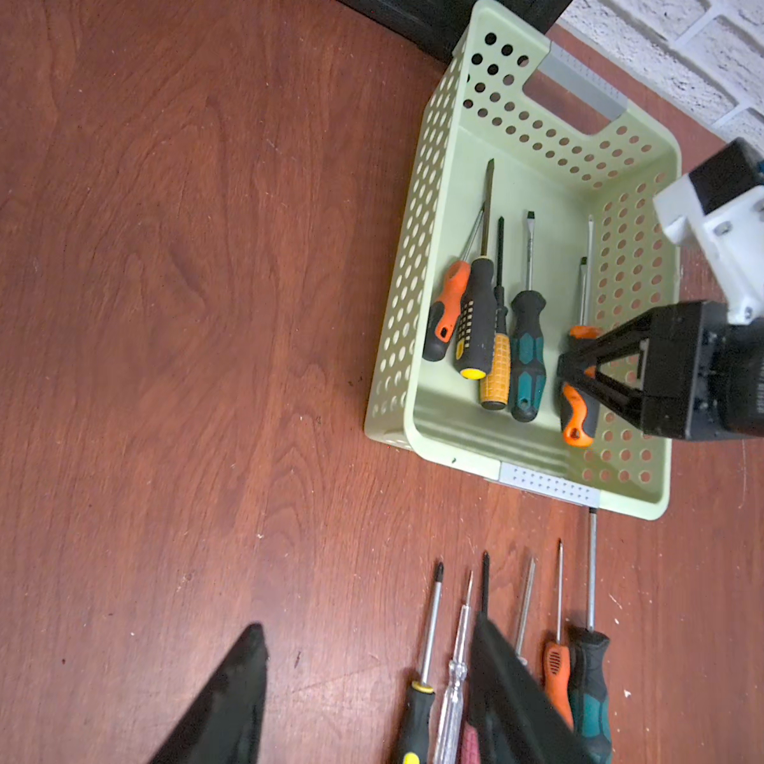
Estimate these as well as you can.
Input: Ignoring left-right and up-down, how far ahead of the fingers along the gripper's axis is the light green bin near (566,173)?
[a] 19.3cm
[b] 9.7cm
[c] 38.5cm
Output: [c] 38.5cm
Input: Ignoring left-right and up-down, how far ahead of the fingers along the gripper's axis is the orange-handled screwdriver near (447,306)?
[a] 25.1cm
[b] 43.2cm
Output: [a] 25.1cm
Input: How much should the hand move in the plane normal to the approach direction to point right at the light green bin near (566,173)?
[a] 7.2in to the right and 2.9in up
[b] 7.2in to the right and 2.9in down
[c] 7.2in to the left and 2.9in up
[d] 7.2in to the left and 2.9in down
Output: [a] 7.2in to the right and 2.9in up
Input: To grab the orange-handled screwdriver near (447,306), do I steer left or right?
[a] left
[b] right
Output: [b] right
